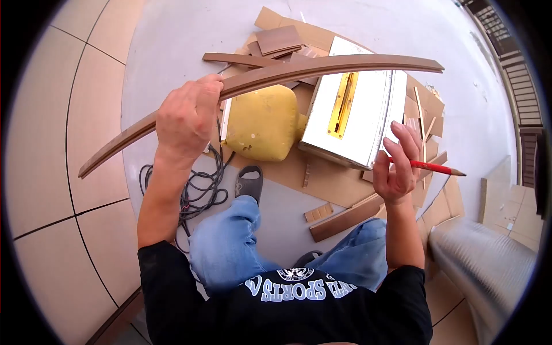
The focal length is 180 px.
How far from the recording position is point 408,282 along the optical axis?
0.241 m

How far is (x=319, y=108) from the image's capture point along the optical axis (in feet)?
1.508

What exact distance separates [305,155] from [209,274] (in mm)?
590

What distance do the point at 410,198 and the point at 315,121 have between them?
0.309 m

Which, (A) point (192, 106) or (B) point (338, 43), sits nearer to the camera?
(A) point (192, 106)

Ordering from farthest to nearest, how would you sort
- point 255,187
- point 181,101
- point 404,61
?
1. point 255,187
2. point 404,61
3. point 181,101

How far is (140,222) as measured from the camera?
0.254 meters

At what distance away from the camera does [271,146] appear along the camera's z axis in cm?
51.6

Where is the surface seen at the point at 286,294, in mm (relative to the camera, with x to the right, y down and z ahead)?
(15, 208, 258)

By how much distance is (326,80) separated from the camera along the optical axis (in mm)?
451

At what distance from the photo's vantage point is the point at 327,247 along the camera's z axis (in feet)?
2.542

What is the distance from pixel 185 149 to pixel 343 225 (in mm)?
753

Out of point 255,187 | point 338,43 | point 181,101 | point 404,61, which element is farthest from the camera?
point 255,187

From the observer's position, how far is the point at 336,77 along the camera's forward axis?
1.481 ft

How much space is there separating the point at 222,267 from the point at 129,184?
95.4 cm

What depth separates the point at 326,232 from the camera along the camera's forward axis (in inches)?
30.02

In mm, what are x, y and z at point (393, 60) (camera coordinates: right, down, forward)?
(206, -203, 218)

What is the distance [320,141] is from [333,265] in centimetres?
40.2

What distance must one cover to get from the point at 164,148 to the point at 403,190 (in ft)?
1.130

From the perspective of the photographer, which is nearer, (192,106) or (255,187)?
(192,106)

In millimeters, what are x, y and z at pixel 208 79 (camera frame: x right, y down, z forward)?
(-90, -122, 193)

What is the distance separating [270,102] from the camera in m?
0.471

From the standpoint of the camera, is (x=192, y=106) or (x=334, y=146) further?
(x=334, y=146)
